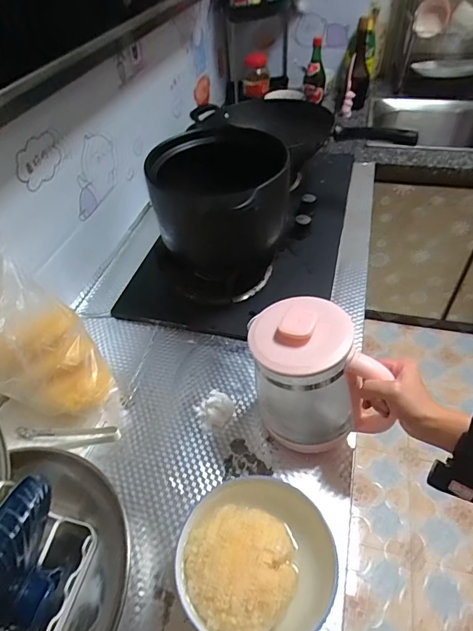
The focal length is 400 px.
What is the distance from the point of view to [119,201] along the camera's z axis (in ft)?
3.185

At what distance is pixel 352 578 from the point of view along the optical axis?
113.2cm

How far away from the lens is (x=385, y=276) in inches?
63.00

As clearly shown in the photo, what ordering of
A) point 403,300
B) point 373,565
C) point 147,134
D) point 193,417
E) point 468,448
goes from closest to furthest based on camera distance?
point 468,448 < point 193,417 < point 147,134 < point 373,565 < point 403,300

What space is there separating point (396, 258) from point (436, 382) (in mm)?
519

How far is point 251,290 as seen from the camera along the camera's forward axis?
82.6 cm

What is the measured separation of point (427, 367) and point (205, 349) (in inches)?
47.14

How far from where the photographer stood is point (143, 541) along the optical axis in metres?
0.536

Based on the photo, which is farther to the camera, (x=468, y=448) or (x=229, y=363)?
(x=229, y=363)

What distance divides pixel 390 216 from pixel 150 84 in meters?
0.878

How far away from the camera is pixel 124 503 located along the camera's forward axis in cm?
56.8

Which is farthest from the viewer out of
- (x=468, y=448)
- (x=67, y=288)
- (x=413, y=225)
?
(x=413, y=225)

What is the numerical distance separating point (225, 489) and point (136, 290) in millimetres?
475

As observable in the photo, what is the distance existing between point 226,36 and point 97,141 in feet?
2.785

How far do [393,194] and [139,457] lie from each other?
1.162 m

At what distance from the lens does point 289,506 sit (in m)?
0.480

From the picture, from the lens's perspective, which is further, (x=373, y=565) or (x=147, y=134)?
(x=373, y=565)

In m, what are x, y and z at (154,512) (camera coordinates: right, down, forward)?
(-0.115, 0.277, 0.560)

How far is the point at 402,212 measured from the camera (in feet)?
4.494

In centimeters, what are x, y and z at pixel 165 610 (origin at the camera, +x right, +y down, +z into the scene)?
(-8.6, 35.8, 48.3)

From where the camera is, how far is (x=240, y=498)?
0.486 meters

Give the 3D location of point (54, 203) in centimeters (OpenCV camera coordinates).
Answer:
(-33.8, -20.9, 73.9)

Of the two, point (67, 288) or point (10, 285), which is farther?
point (67, 288)
